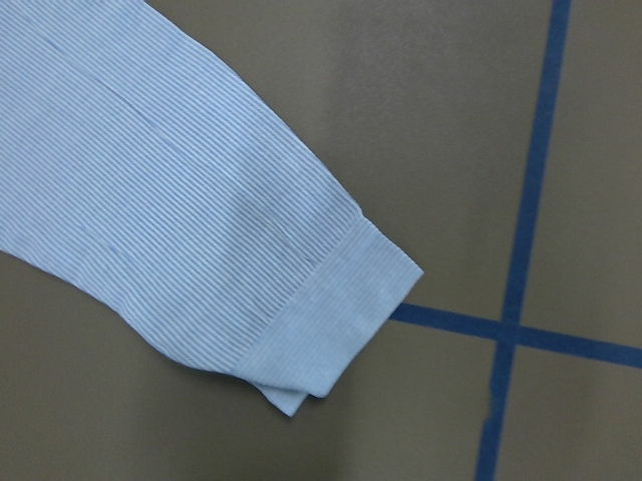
Query: Work out how far the spot at column 132, row 349 is from the camera's viewpoint.
1. 10 in
2. 14 in
Result: 1.
Query: I'd like the distance from the camera to the spot at column 172, row 218.
1. 18 in
2. 61 in
3. 33 in
4. 10 in
Result: 4.
Query: Depth of the spot at column 599, row 310 from the viewer?
1. 20 in
2. 9 in
3. 4 in
4. 42 in
Result: 2.
Query: Give me the range from the camera to the spot at column 14, row 50.
1. 6 in
2. 10 in
Result: 2.
Query: Find the distance between the spot at column 325, row 81 and the camera.
1. 10 in
2. 5 in
Result: 1.
Query: Is the spot at column 124, row 296 less than 5 in out from the lens?
1. No
2. Yes
Result: 1.
Query: What distance is the spot at column 502, row 94 from the camera at?
1. 5 in
2. 10 in
Result: 2.
Query: Distance of the spot at column 172, row 218 relative to the spot at column 502, row 94?
1. 7 in
2. 4 in
Result: 1.
